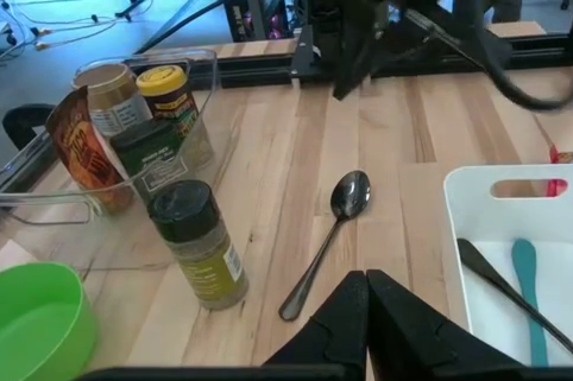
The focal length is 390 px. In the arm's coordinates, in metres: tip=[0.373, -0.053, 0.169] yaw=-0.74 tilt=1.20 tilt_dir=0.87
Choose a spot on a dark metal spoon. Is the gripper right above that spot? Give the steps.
Dark metal spoon: at (351, 194)
Spot straight below the gripper: below the picture
Error right in the picture: about -0.009 m
Error up in the picture: about 0.232 m
Picture right, in the arm's axes = (cos(yaw), sin(yaw)) = (cos(-0.74), sin(-0.74)) = (0.738, -0.674)
Picture up, in the arm's axes = (-sin(yaw), cos(yaw)) = (0.674, 0.738)
Move = error right * picture right + error up * picture up = -0.009 * (0.738, -0.674) + 0.232 * (0.674, 0.738) = (0.150, 0.177) m
Goal = tip + move = (0.373, -0.053) + (0.150, 0.177) = (0.523, 0.124) m
Distance to move = sqrt(0.150^2 + 0.177^2) = 0.232 m
Lined up (within 0.02 m)? 0.232 >= 0.02, so no
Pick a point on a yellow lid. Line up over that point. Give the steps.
Yellow lid: at (161, 78)
Spot straight below the gripper: below the picture
Error right in the picture: about -0.192 m
Error up in the picture: about 0.315 m
Picture right, in the arm's axes = (cos(yaw), sin(yaw)) = (cos(-0.74), sin(-0.74)) = (0.738, -0.674)
Picture up, in the arm's axes = (-sin(yaw), cos(yaw)) = (0.674, 0.738)
Move = error right * picture right + error up * picture up = -0.192 * (0.738, -0.674) + 0.315 * (0.674, 0.738) = (0.071, 0.362) m
Goal = tip + move = (0.373, -0.053) + (0.071, 0.362) = (0.444, 0.309) m
Distance to move = sqrt(0.071^2 + 0.362^2) = 0.369 m
Lined up already (within 0.02 m)? 0.369 >= 0.02, so no
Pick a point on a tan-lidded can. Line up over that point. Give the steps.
Tan-lidded can: at (119, 110)
Spot straight below the gripper: below the picture
Error right in the picture: about -0.246 m
Error up in the picture: about 0.309 m
Picture right, in the arm's axes = (cos(yaw), sin(yaw)) = (cos(-0.74), sin(-0.74)) = (0.738, -0.674)
Picture up, in the arm's axes = (-sin(yaw), cos(yaw)) = (0.674, 0.738)
Move = error right * picture right + error up * picture up = -0.246 * (0.738, -0.674) + 0.309 * (0.674, 0.738) = (0.027, 0.394) m
Goal = tip + move = (0.373, -0.053) + (0.027, 0.394) = (0.400, 0.341) m
Distance to move = sqrt(0.027^2 + 0.394^2) = 0.395 m
Lined up already (within 0.02 m)? 0.395 >= 0.02, so no
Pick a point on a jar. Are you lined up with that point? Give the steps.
Jar: at (182, 208)
Spot straight below the gripper: below the picture
Error right in the picture: about -0.121 m
Error up in the picture: about 0.129 m
Picture right, in the arm's axes = (cos(yaw), sin(yaw)) = (cos(-0.74), sin(-0.74)) = (0.738, -0.674)
Picture up, in the arm's axes = (-sin(yaw), cos(yaw)) = (0.674, 0.738)
Move = error right * picture right + error up * picture up = -0.121 * (0.738, -0.674) + 0.129 * (0.674, 0.738) = (-0.002, 0.177) m
Goal = tip + move = (0.373, -0.053) + (-0.002, 0.177) = (0.371, 0.124) m
Distance to move = sqrt((-0.002)^2 + 0.177^2) = 0.177 m
Lined up (within 0.02 m)? 0.177 >= 0.02, so no
